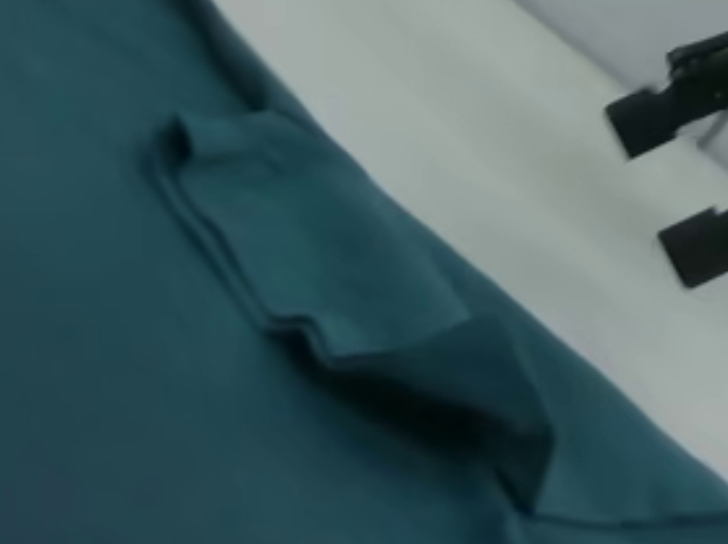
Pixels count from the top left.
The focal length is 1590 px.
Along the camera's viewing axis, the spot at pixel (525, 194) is 67.3cm out.
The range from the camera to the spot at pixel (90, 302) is 44.1cm.
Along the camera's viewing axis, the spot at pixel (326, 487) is 42.9cm out.
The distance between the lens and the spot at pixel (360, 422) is 46.2cm.
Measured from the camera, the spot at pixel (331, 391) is 46.7cm away.
